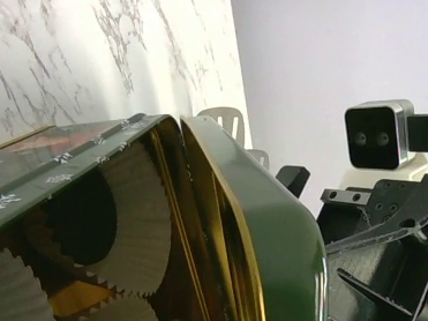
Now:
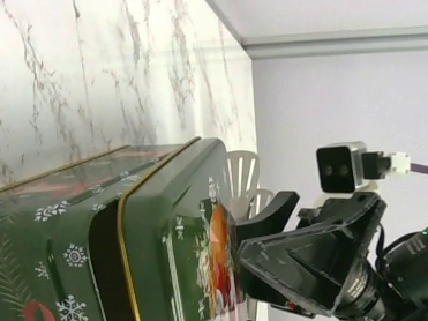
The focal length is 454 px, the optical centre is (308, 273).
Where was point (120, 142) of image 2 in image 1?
[4, 131]
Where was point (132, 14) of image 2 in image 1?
out of view
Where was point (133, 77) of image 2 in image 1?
[17, 20]
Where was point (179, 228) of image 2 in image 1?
moved
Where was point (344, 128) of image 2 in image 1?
[347, 63]
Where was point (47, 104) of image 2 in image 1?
out of view
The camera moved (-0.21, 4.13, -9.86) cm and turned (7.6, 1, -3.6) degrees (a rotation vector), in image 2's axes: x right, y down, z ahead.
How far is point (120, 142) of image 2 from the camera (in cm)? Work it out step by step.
In image 1: (4, 131)
Lens distortion: too large to triangulate
Estimated depth ~ 27.1 cm
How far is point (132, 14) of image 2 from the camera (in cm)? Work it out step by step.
In image 1: out of view, so can't triangulate
Estimated depth ~ 29.1 cm
